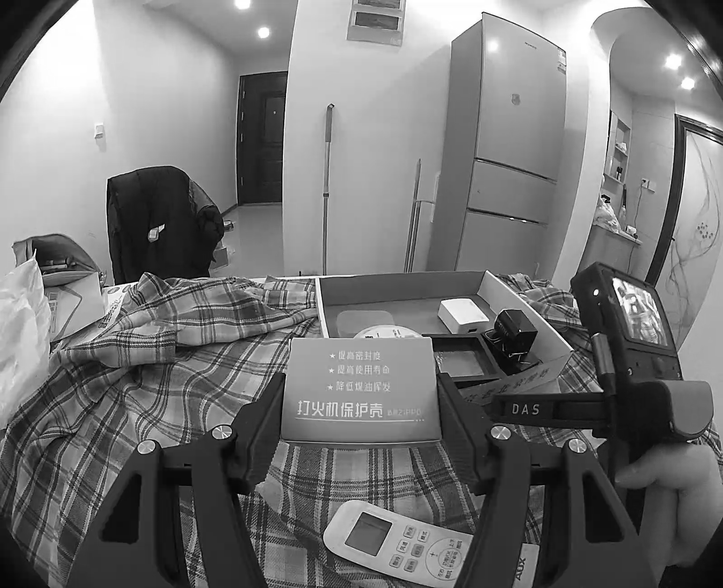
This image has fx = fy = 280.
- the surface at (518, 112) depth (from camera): 3 ft.
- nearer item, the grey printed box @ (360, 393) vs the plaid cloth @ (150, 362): The grey printed box.
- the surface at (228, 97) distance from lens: 9 ft.
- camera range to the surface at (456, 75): 4 ft.
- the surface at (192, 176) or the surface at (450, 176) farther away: The surface at (192, 176).
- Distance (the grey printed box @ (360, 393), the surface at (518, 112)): 5 ft.
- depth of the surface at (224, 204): 11 ft.
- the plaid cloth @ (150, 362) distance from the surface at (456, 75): 6 ft.
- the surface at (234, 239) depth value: 9 ft.
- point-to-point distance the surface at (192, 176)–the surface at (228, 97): 5 ft.
